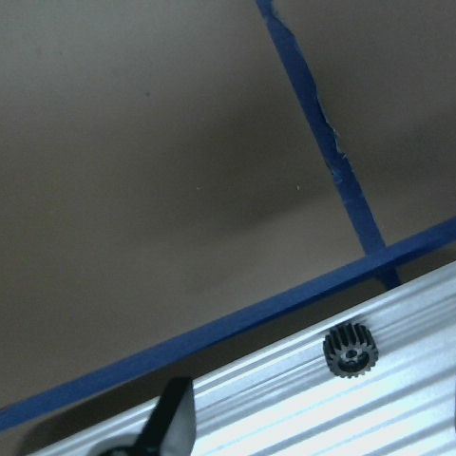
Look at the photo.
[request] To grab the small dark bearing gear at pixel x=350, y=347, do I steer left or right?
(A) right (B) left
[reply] (A) right
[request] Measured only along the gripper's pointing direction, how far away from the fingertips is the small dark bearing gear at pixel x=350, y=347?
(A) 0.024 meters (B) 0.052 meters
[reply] (A) 0.024 meters
